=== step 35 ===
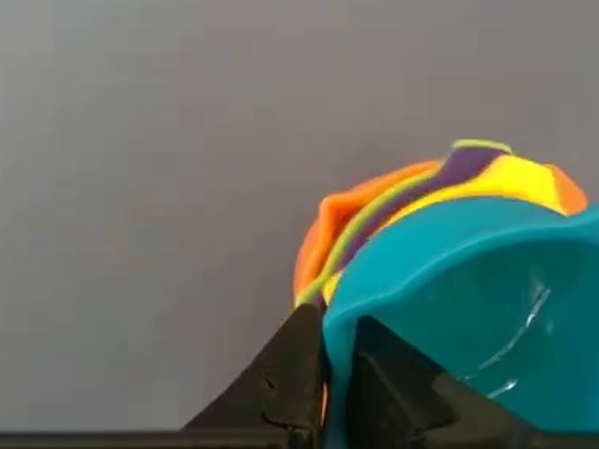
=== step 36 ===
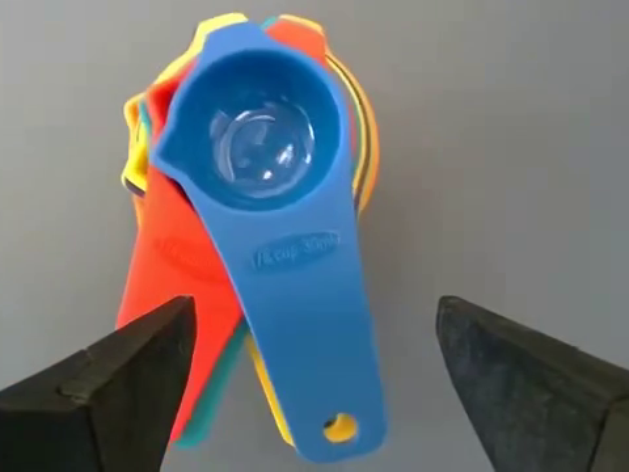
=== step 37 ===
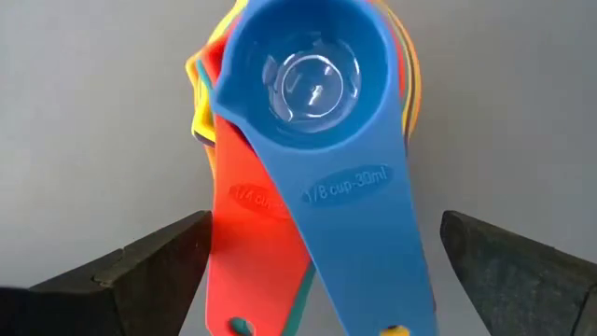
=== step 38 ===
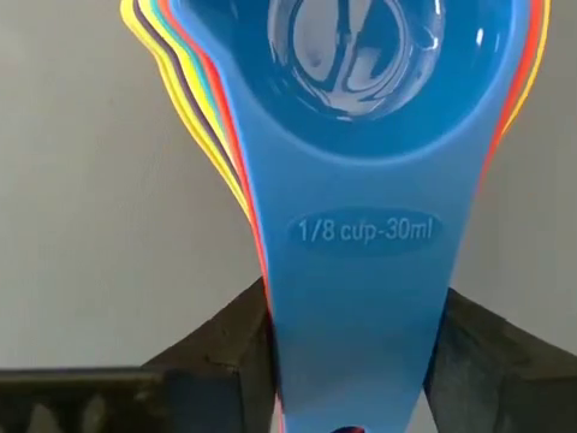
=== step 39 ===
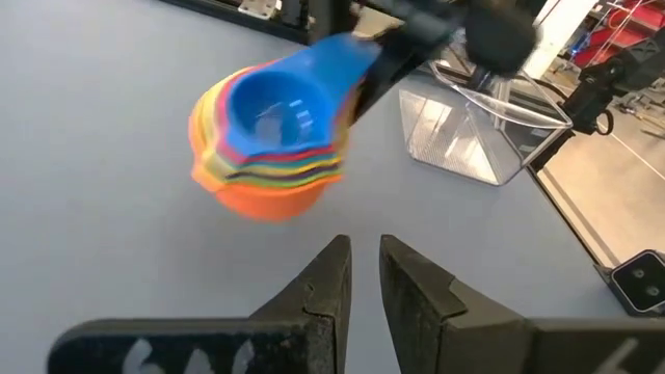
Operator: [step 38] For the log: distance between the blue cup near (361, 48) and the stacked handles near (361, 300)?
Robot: Approx. 0.052 m.
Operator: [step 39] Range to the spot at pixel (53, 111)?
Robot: Approx. 0.273 m.
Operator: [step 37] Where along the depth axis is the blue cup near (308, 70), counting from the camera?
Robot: Approx. 0.097 m.
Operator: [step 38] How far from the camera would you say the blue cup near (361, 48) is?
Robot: Approx. 0.078 m.
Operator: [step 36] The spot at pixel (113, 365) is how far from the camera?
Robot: Approx. 0.066 m.
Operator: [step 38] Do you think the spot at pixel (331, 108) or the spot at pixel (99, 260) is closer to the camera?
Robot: The spot at pixel (331, 108).
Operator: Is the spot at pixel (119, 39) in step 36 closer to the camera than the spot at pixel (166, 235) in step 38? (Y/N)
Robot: N.
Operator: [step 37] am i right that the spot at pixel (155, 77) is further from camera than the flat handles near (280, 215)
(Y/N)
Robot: Y.
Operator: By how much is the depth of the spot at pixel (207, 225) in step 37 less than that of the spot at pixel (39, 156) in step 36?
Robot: 0.092 m.
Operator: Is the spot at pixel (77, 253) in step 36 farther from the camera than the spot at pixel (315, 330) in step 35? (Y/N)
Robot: Y.
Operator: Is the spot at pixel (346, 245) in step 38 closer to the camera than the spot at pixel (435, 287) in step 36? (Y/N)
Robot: Y.
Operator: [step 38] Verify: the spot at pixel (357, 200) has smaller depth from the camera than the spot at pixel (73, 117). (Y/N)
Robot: Y.
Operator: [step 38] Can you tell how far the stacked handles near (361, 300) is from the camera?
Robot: Approx. 0.084 m.
